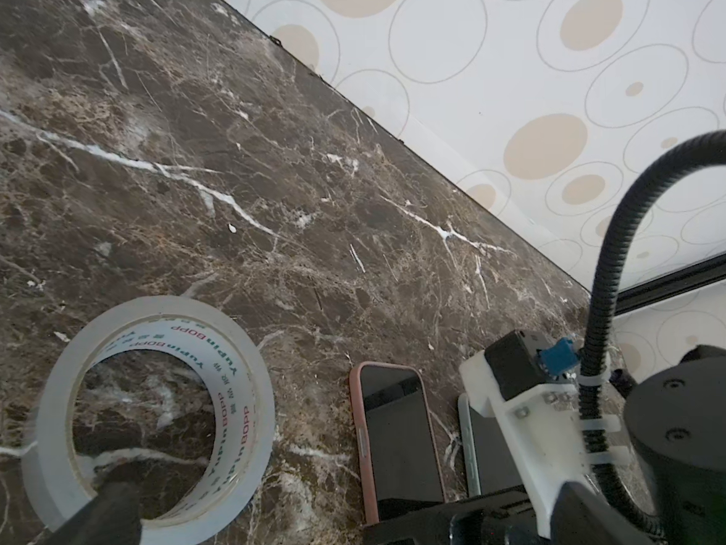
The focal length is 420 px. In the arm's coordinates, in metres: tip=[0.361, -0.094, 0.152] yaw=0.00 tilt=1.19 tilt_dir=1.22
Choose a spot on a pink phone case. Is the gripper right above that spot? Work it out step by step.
Pink phone case: at (353, 379)
Going straight down, the gripper lands at: (177, 531)
Gap right in the picture ≈ 0.124 m
Gap up in the picture ≈ 0.096 m
Picture right, in the arm's axes = (cos(yaw), sin(yaw)) = (cos(0.00), sin(0.00)) = (1.000, 0.000)
Picture up, in the arm's axes = (-sin(yaw), cos(yaw)) = (0.000, 1.000)
Move = gap right * picture right + gap up * picture up = 0.124 * (1.000, 0.000) + 0.096 * (0.000, 1.000) = (0.124, 0.096) m
Target = tip + move = (0.361, -0.094) + (0.124, 0.096) = (0.485, 0.002) m
Length of the move = sqrt(0.124^2 + 0.096^2) = 0.157 m
Lined up (within 0.02 m)? 0.157 >= 0.02, so no
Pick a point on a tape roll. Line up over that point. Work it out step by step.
Tape roll: at (171, 325)
Going straight down, the gripper lands at: (177, 531)
Gap right in the picture ≈ -0.017 m
Gap up in the picture ≈ 0.078 m
Picture right, in the arm's axes = (cos(yaw), sin(yaw)) = (cos(0.00), sin(0.00)) = (1.000, 0.000)
Picture up, in the arm's axes = (-sin(yaw), cos(yaw)) = (0.000, 1.000)
Move = gap right * picture right + gap up * picture up = -0.017 * (1.000, 0.000) + 0.078 * (0.000, 1.000) = (-0.017, 0.078) m
Target = tip + move = (0.361, -0.094) + (-0.017, 0.078) = (0.344, -0.016) m
Length of the move = sqrt((-0.017)^2 + 0.078^2) = 0.080 m
Lined up before the move (within 0.02 m)? 0.080 >= 0.02, so no
